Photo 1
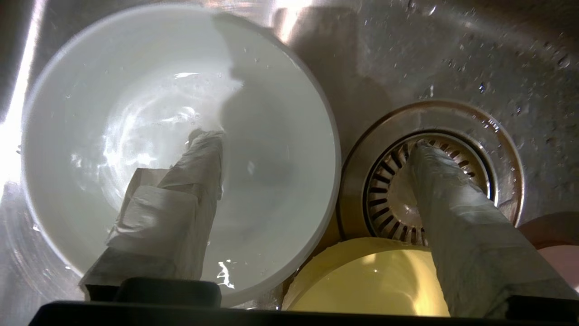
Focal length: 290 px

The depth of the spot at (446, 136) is 181 millimeters.
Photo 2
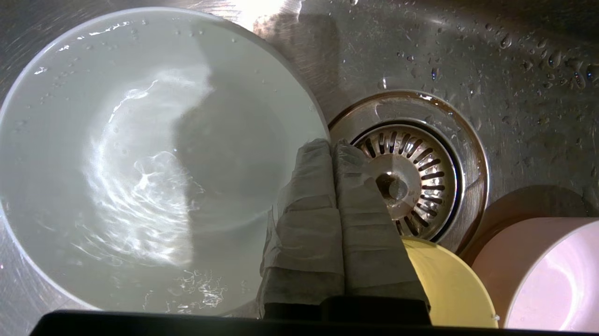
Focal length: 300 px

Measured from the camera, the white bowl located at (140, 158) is 164 millimeters away.
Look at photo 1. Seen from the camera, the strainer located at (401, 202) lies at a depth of 191 millimeters.
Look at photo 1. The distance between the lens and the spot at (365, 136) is 176 millimeters.
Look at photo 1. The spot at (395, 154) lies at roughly 182 millimeters from the camera.
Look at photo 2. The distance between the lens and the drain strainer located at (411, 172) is 194 millimeters.
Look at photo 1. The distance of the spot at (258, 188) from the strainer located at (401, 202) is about 95 millimeters.
